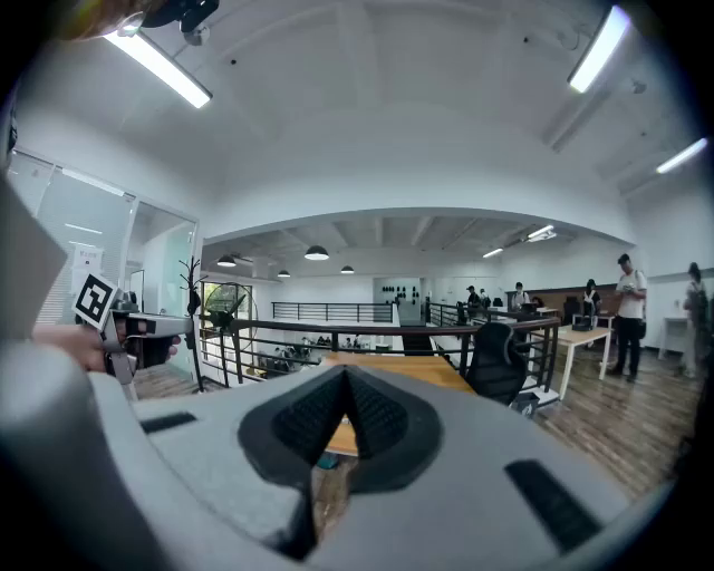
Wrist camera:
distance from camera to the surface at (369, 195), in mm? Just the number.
1602
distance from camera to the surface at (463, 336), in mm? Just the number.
1379
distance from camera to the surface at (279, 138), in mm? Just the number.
1955
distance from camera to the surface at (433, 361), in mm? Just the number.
1202
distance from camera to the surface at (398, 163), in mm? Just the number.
1592
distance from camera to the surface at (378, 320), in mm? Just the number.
6814
